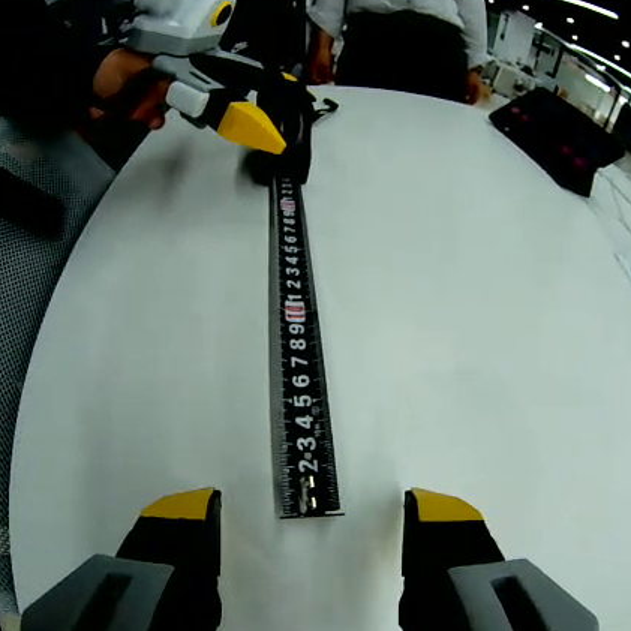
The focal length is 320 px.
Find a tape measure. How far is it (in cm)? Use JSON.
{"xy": [306, 481], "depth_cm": 12.2}
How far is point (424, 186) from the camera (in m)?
0.262
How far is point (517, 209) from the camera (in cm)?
25.4
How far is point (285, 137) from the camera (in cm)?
22.8
